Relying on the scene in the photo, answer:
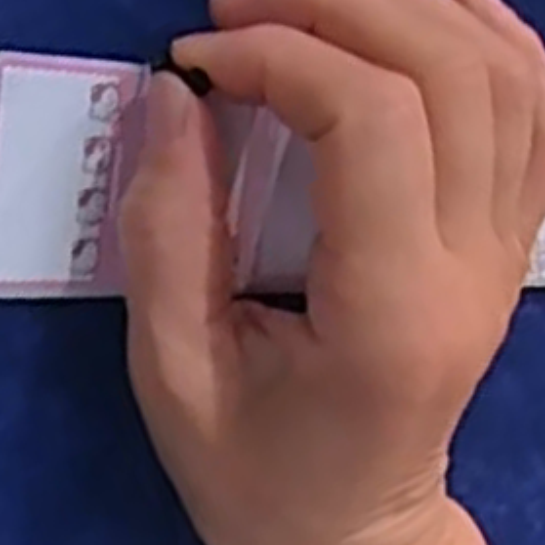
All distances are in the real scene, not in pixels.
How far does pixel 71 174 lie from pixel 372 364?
78 millimetres

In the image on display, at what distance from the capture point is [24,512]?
0.308 meters

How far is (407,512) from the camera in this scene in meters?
0.295

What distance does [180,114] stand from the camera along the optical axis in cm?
27.2

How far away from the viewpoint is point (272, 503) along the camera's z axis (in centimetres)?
28.5

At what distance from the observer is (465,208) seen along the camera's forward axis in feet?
0.874

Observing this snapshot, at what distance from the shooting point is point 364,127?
0.251 metres

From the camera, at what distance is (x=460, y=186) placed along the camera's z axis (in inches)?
10.46

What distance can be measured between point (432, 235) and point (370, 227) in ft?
0.047

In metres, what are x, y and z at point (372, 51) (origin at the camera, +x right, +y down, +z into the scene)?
(0.019, -0.043, 0.263)

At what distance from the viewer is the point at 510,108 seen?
0.277 metres

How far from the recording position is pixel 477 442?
1.226ft

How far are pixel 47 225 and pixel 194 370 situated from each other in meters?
0.045

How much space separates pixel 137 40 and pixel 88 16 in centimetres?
1.2

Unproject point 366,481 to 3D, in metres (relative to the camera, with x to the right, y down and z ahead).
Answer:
(0.019, 0.042, 0.278)

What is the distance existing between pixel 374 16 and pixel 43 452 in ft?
0.396

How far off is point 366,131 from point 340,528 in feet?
0.283

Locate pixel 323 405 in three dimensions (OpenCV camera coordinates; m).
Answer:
(0.010, 0.025, 0.262)
